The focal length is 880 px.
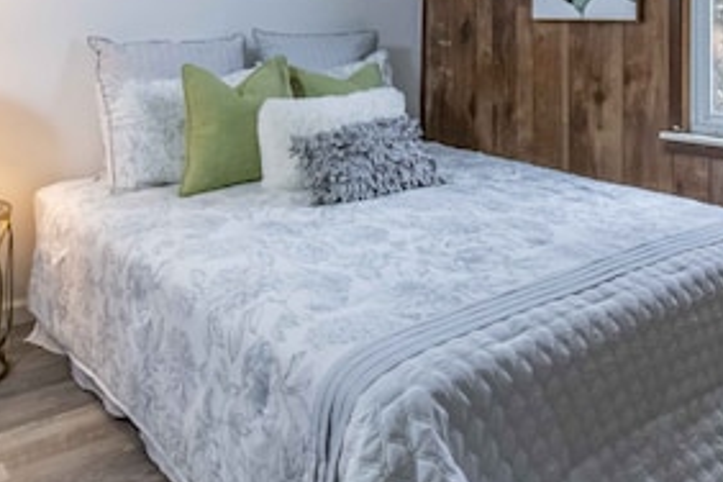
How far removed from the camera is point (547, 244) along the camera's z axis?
7.09 ft

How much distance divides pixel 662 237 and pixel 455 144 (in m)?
2.09

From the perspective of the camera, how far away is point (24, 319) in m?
3.33

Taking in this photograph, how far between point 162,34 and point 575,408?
2.37 metres

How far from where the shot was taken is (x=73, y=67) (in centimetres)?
328

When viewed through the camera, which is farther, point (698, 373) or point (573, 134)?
point (573, 134)

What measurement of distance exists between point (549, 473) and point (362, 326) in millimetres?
448

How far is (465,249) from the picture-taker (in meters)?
2.16

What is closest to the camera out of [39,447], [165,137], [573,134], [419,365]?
[419,365]

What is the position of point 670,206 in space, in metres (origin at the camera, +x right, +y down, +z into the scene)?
(0.89, -0.10, 2.46)

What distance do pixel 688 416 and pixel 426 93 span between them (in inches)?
103

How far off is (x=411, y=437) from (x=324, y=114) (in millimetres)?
1581

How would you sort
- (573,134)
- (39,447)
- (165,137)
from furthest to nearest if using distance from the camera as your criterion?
(573,134)
(165,137)
(39,447)

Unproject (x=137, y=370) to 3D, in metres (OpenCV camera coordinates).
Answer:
(-0.57, 0.33, 2.38)

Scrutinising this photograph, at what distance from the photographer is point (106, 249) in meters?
2.58

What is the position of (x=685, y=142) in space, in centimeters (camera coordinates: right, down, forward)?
(119, -36, 311)

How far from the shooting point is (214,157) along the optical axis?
9.53ft

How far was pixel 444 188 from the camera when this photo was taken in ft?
9.25

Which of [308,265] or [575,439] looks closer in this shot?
[575,439]

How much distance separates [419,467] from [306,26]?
274 cm

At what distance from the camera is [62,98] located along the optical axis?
328 centimetres

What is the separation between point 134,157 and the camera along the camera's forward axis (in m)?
2.98
